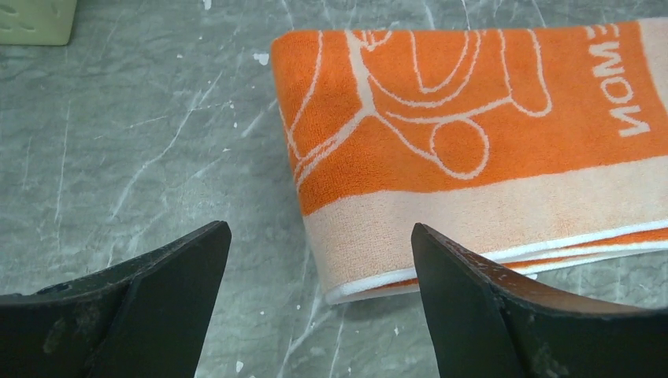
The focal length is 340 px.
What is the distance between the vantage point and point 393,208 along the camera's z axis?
0.19 m

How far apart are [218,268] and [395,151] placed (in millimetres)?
127

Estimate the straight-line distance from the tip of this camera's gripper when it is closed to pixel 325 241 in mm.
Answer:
37

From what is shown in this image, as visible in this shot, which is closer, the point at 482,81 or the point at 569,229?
the point at 569,229

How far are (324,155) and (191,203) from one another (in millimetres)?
101

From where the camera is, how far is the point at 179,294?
10.3cm

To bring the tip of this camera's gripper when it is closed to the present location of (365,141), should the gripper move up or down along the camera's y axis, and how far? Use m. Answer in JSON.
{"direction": "up", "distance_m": 0.048}

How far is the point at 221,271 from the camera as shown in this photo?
143 mm

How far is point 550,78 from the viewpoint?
26.5cm

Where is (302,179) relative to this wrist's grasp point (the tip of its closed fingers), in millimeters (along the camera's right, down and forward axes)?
(-12, -25, 52)

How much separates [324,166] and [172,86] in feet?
0.47

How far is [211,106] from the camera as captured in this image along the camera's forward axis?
253 mm

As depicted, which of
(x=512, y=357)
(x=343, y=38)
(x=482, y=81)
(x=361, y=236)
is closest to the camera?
(x=512, y=357)

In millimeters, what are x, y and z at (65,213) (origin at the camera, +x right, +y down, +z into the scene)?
(-176, 14, 221)

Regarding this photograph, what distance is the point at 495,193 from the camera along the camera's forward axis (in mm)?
230

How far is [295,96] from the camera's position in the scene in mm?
217

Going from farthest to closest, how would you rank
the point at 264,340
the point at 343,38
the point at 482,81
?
1. the point at 482,81
2. the point at 343,38
3. the point at 264,340

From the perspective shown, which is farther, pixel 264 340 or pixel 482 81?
pixel 482 81

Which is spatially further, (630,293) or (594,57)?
(594,57)

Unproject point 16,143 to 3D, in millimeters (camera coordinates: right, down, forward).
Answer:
(-217, -33, 231)

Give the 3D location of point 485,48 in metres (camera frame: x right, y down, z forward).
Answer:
(0.118, -0.110, 0.261)

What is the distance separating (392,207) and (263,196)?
3.68 inches

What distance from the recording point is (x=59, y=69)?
250 millimetres

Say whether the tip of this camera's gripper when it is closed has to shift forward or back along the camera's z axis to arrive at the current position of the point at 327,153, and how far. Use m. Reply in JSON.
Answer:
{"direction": "forward", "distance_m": 0.052}

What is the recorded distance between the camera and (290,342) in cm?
21.1

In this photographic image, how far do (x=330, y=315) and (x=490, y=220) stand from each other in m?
0.12

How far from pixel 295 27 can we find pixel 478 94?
15.6 centimetres
